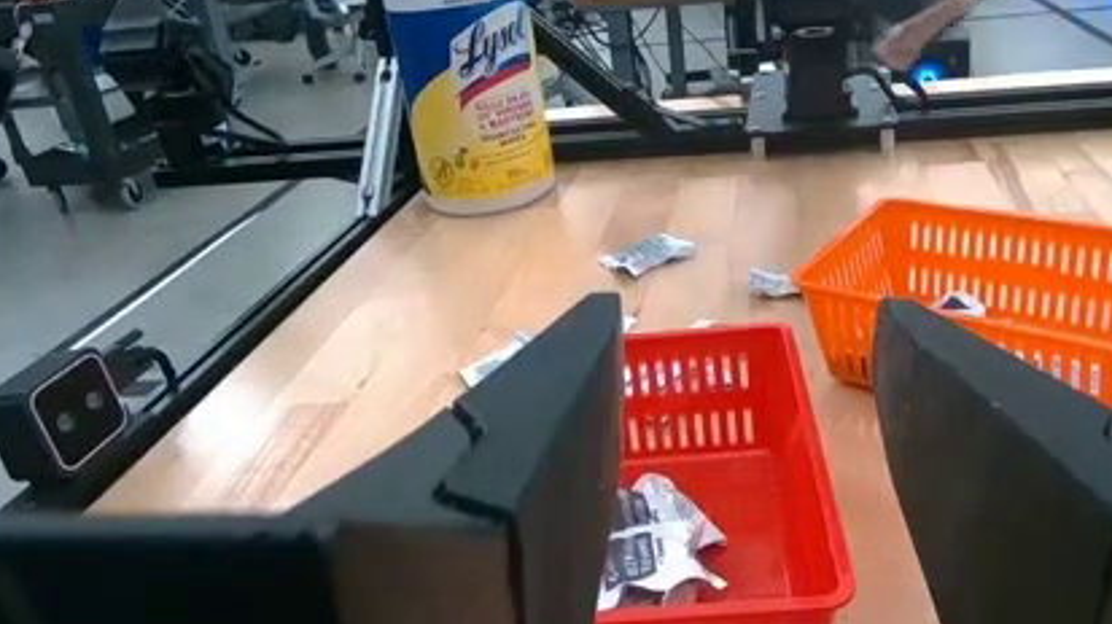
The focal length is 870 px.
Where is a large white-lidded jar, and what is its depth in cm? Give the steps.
Position in the image: (461, 47)
Edge pixels: (401, 82), (531, 57)
Size in pixels = sqrt((531 - 401)**2 + (82 - 57)**2) = 132 px
Physical size ~ 10.3 cm
Distance from the camera = focal length * physical size / size in pixels = 870 * 10.3 / 132 = 67.9 cm
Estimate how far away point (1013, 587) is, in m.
0.07
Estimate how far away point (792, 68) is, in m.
0.76
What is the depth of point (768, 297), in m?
0.55
